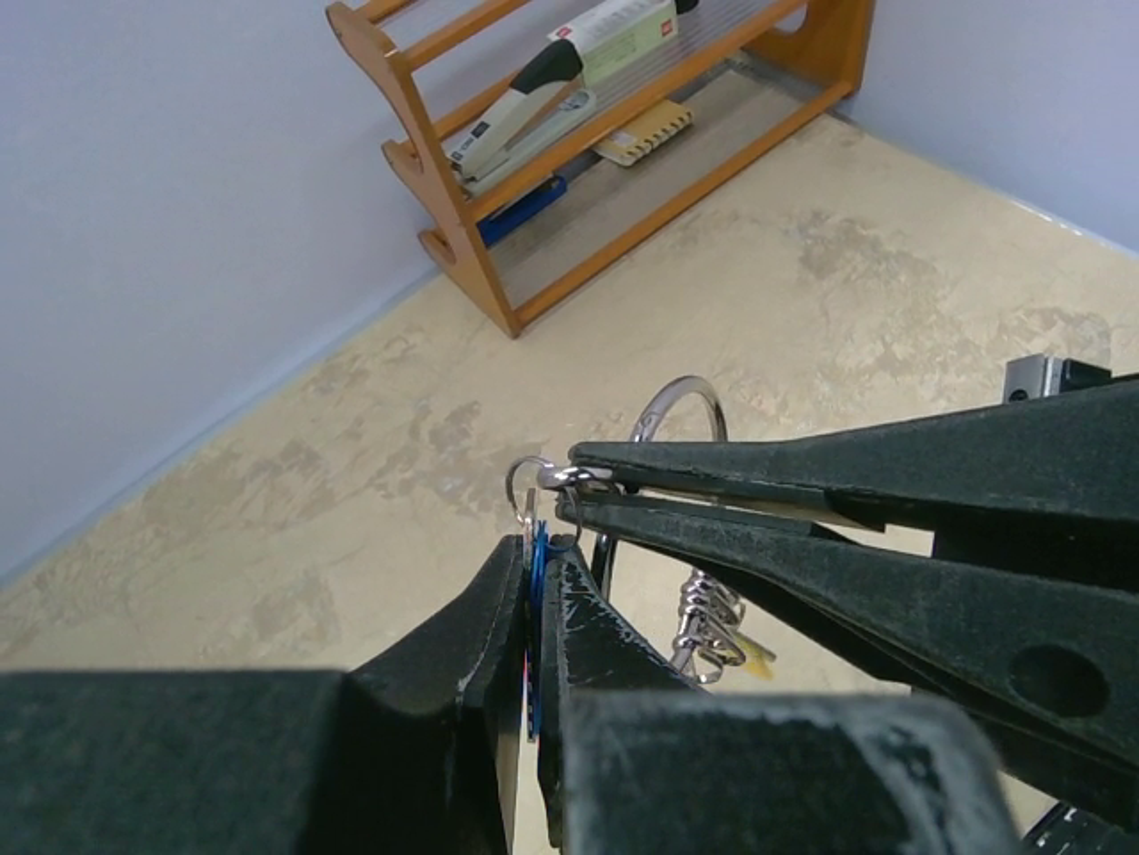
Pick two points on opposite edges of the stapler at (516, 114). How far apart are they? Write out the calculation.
Physical span ≈ 5.5 cm
Edge pixels: (501, 97), (546, 147)
Span in pixels = √((546 - 501)² + (147 - 97)²) = 67 px
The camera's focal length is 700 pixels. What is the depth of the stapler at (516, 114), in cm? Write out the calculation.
Distance = focal length · physical span / span in pixels = 700 · 5.5 / 67 = 57.5 cm
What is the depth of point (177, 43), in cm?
54.5
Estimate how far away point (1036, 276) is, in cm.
59.7
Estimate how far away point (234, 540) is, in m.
0.659
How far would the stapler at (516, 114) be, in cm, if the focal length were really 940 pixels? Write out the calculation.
Distance = focal length · physical span / span in pixels = 940 · 5.5 / 67 = 77.2 cm
